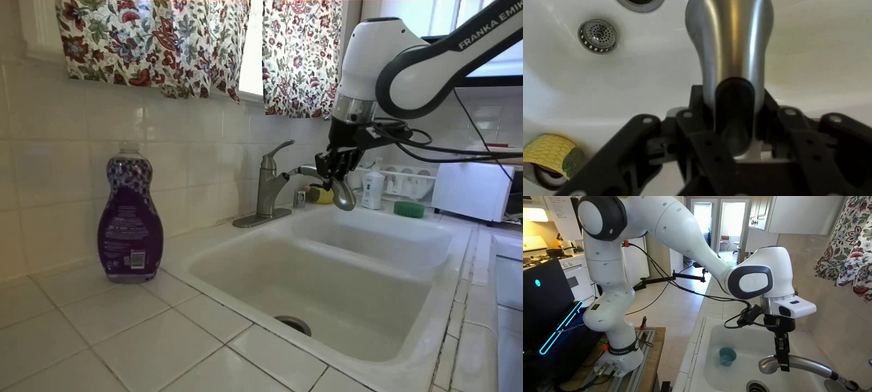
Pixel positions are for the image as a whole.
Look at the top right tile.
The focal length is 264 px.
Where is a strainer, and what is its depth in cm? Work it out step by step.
Location: (596, 35)
Edges: (578, 36), (616, 36)
Size in the image = 616 - 578 = 38 px
Real size ≈ 8.3 cm
Depth = focal length * real size / size in the image = 264 * 8.3 / 38 = 57.7 cm
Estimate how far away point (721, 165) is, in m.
0.086
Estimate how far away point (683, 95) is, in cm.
43.5
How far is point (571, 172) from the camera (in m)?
0.469
